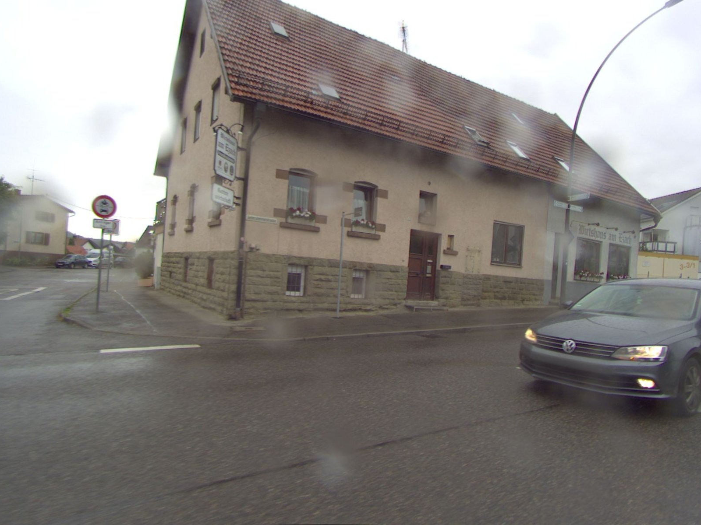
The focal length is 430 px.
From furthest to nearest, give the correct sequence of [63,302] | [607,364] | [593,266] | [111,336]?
1. [593,266]
2. [63,302]
3. [111,336]
4. [607,364]

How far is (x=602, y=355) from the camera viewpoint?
193 inches

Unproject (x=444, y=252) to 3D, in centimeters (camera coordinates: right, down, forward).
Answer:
(317, -32, 1484)

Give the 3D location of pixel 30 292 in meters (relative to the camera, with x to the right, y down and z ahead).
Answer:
(-12.55, 1.14, 16.27)

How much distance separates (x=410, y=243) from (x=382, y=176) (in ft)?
13.6

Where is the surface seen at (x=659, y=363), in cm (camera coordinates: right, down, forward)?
(315, 100, 458)

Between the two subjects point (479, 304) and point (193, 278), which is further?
point (479, 304)

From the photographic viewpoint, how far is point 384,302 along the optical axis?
529 inches

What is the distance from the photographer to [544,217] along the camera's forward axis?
17878 mm

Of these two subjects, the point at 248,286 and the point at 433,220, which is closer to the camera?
the point at 248,286

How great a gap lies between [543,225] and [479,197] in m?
3.97

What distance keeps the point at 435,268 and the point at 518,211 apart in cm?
466

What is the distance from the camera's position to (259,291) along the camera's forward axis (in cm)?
1113

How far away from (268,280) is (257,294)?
473 mm

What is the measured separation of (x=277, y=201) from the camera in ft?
37.4

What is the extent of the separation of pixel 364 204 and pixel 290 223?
110 inches

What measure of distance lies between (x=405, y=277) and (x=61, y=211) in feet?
173

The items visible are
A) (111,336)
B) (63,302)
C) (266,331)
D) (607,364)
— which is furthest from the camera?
(63,302)

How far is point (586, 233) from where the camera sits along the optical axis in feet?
64.6

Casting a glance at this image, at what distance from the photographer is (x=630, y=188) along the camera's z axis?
22.6 metres

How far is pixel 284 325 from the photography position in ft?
32.4

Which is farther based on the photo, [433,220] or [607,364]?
[433,220]

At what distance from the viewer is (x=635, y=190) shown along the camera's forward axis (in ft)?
74.4
